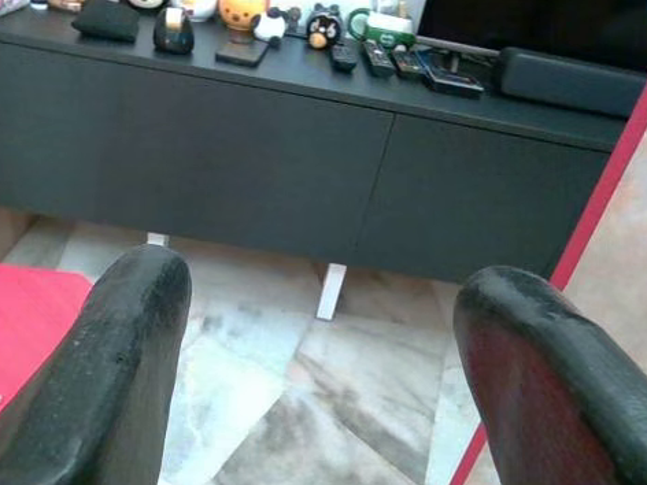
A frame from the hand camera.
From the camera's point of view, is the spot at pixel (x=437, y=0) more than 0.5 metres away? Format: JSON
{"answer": true}

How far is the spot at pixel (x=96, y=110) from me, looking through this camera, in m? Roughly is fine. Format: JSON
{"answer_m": 0.92}

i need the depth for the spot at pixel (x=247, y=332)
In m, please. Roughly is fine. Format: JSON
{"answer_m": 1.20}

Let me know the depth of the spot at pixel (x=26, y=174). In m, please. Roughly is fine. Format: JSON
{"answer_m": 0.99}

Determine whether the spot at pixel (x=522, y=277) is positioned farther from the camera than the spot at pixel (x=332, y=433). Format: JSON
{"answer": false}

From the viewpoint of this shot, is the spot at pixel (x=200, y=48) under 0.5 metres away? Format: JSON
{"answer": false}

